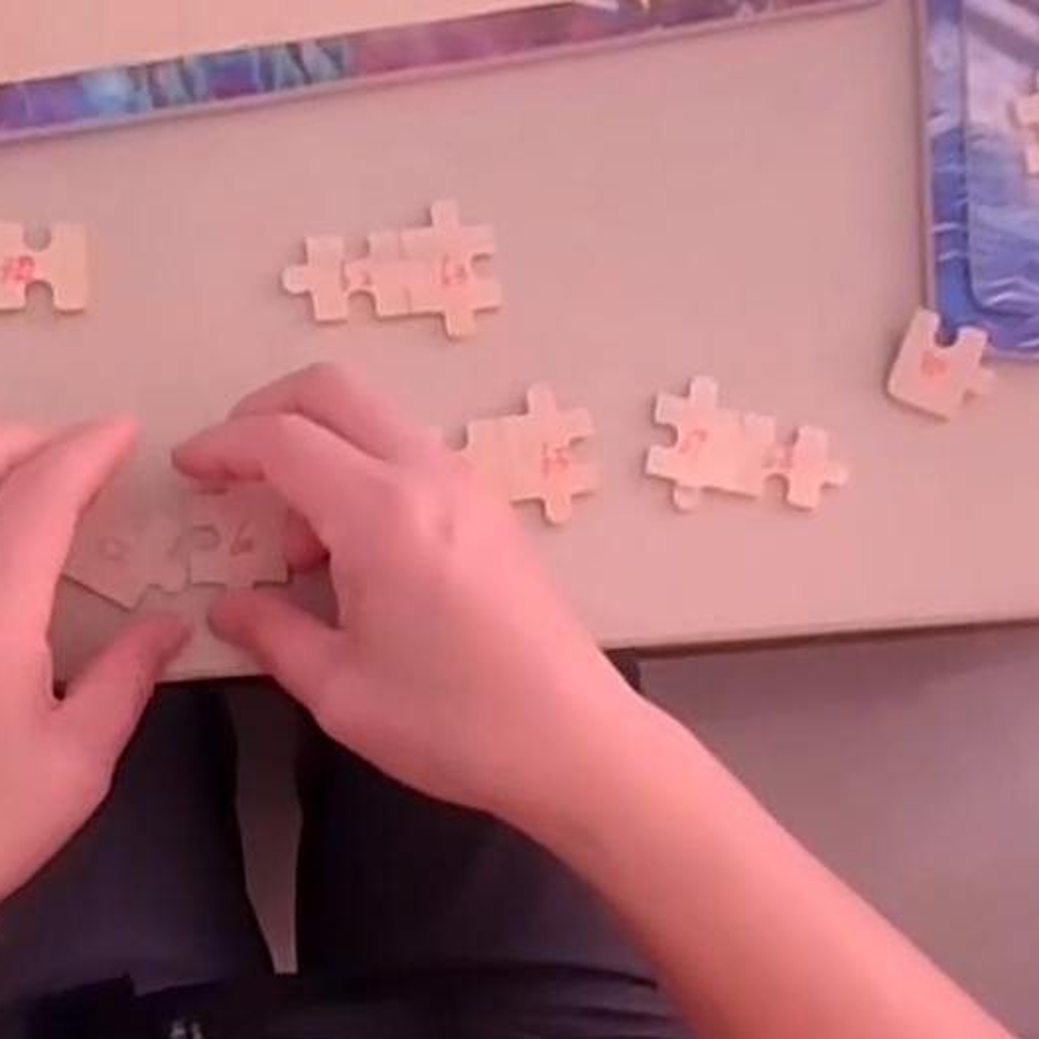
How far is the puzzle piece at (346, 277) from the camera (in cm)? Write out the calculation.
Edge pixels: (283, 290), (396, 290)
Real size ≈ 3.2 cm
Apparent size = 396 − 283 = 113 px
Focal length ≈ 1300 px
Depth = focal length × real size / apparent size = 1300 × 3.2 / 113 = 36.8 cm
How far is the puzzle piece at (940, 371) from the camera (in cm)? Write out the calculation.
Edge pixels: (895, 351), (993, 388)
Real size ≈ 3.2 cm
Apparent size = √((993 − 895)² + (388 − 351)²) = 105 px
Depth = focal length × real size / apparent size = 1300 × 3.2 / 105 = 39.6 cm
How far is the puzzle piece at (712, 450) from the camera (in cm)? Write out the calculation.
Edge pixels: (645, 451), (781, 451)
Real size ≈ 4.0 cm
Apparent size = 781 − 645 = 136 px
Depth = focal length × real size / apparent size = 1300 × 4.0 / 136 = 38.2 cm
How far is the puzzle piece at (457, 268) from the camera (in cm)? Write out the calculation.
Edge pixels: (435, 202), (471, 332)
Real size ≈ 3.9 cm
Apparent size = √((471 − 435)² + (332 − 202)²) = 135 px
Depth = focal length × real size / apparent size = 1300 × 3.9 / 135 = 37.6 cm
